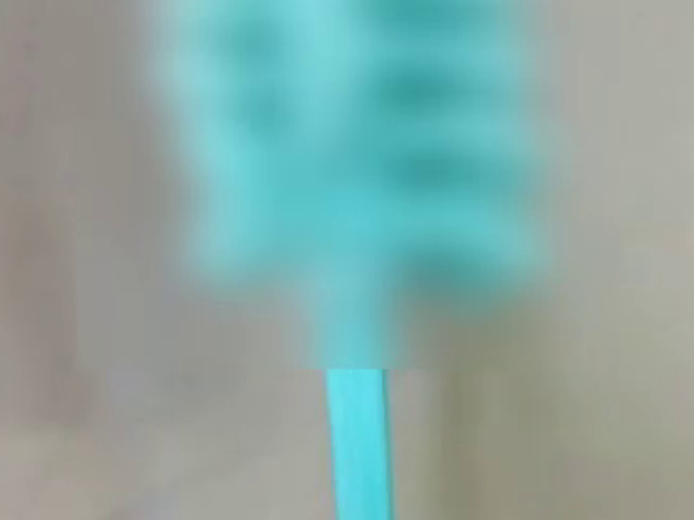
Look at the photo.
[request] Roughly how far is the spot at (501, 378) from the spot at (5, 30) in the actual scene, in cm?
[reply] ~30 cm
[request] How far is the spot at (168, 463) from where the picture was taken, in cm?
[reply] Somewhere near 33 cm.
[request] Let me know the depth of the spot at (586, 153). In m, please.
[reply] The spot at (586, 153) sits about 0.32 m away.
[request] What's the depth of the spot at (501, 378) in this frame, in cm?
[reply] It's 31 cm away.
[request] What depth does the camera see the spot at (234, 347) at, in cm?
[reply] Approximately 33 cm.
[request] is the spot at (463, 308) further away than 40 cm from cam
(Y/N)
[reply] N
